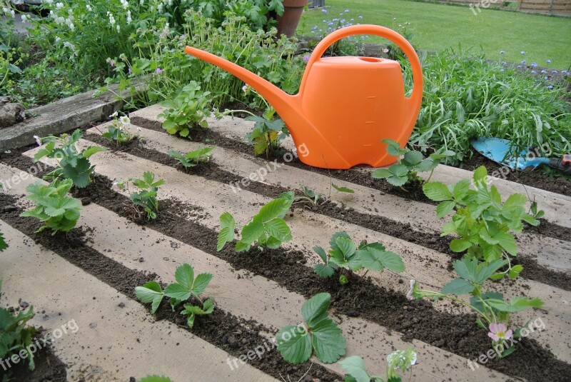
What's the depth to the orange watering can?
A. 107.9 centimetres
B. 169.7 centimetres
A
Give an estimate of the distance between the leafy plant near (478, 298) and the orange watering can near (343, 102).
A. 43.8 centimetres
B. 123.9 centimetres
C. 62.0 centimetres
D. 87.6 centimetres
A
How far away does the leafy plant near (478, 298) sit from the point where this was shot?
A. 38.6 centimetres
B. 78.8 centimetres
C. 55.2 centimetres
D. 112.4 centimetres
B
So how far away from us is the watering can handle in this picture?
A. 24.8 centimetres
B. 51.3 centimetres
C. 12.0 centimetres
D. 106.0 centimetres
D
